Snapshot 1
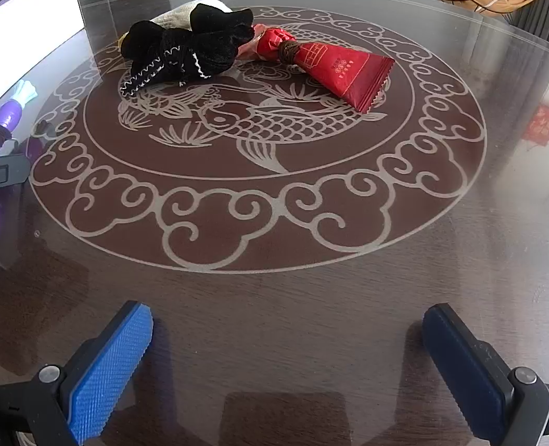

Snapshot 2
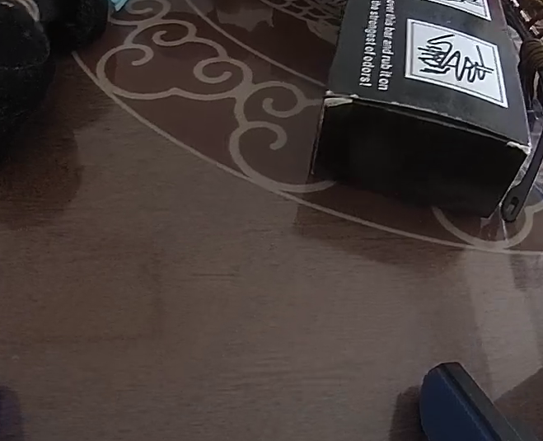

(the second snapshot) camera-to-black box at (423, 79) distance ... 12.9 centimeters.
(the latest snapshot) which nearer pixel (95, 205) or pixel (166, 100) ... Pixel (95, 205).
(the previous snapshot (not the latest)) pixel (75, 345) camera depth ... 10.7 centimeters.
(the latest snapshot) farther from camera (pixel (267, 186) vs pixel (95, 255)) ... Pixel (267, 186).
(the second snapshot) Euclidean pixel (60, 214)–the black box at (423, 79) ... 10.8 centimeters.
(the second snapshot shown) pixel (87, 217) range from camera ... 13.6 centimeters.
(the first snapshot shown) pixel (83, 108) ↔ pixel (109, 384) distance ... 20.9 centimeters.
